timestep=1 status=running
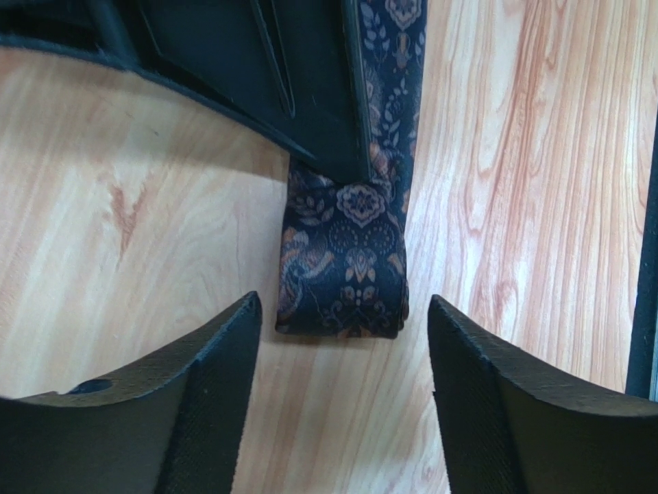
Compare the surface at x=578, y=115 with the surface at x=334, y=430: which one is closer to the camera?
The surface at x=334, y=430.
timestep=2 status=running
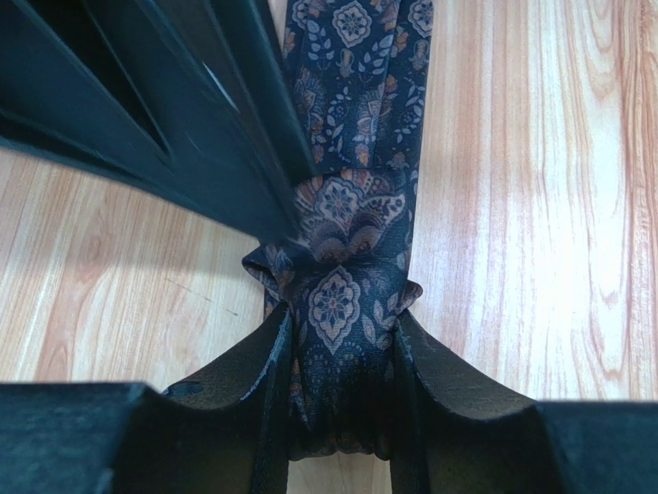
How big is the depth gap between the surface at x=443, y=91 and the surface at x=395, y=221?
Around 34 mm.
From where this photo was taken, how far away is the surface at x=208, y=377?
Around 83 mm.
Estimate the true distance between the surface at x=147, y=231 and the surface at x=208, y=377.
Around 106 mm.
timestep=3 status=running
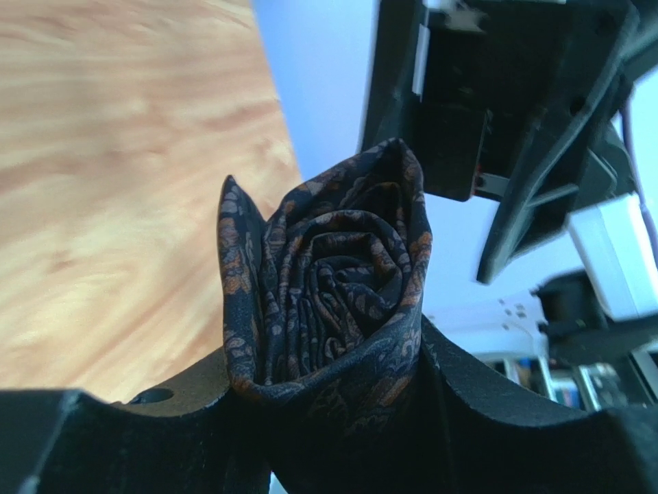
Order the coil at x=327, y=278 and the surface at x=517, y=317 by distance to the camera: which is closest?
The coil at x=327, y=278.
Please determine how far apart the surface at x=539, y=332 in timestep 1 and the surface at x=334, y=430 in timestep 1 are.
Around 88 mm.
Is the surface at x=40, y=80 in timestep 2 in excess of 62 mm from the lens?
Yep.
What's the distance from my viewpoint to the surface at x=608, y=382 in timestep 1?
Around 171 mm.
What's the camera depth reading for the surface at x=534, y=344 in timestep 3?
Around 481 mm.
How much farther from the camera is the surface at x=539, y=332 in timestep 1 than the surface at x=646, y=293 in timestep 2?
29 mm.
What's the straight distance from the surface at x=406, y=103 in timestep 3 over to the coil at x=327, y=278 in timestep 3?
Around 123 mm.
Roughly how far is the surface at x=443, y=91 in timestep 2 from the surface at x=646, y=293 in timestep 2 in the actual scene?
Around 101 mm.
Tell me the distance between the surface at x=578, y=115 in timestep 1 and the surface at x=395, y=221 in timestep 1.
Around 102 mm.
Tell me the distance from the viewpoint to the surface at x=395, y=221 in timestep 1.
Around 156 mm.
